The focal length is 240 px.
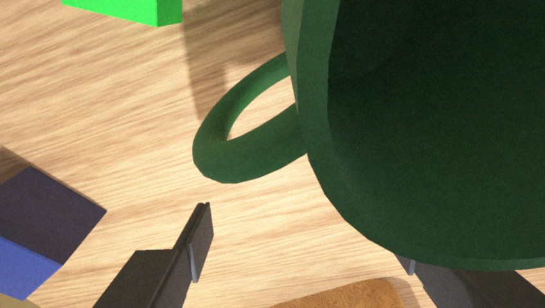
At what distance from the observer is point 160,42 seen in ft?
0.41

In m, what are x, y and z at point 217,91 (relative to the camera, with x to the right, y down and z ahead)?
(-0.032, -0.036, 0.138)

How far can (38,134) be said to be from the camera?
154 millimetres

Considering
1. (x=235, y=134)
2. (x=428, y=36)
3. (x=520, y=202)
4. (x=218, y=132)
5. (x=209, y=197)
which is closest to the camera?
(x=520, y=202)

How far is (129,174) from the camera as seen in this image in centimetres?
17.1

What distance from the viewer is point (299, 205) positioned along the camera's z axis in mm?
184

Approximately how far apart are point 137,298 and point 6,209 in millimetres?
146

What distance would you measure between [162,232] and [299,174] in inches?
5.02

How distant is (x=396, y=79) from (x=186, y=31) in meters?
0.10

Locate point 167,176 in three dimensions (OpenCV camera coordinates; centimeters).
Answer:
(-7.5, 1.6, 17.1)

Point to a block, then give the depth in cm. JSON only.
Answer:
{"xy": [39, 230], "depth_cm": 15.1}

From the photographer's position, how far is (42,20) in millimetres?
120

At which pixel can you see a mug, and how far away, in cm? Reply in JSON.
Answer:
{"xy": [407, 124], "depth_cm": 7.7}

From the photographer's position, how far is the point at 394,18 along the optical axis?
0.374 ft

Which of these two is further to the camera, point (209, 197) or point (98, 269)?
point (98, 269)

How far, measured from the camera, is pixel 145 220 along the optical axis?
0.640 ft

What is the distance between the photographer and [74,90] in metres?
0.14

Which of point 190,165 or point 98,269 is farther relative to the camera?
point 98,269

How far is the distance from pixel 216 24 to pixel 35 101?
0.393 feet
